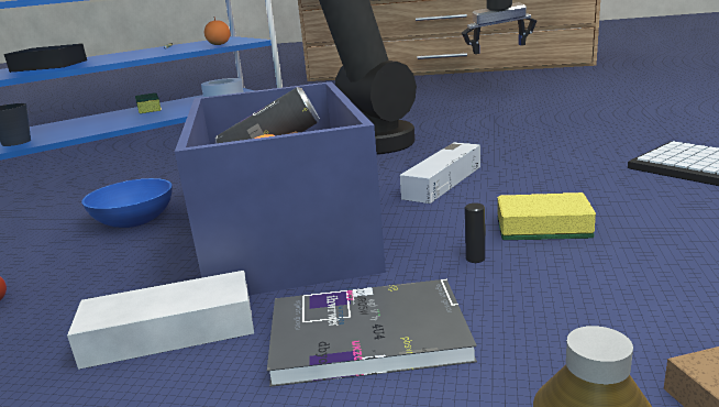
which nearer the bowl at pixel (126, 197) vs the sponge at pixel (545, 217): The sponge.
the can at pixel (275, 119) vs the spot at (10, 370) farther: The can at pixel (275, 119).
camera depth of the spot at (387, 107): 1092 millimetres.
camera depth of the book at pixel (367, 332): 529 millimetres.
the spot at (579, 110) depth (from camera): 1291 millimetres.
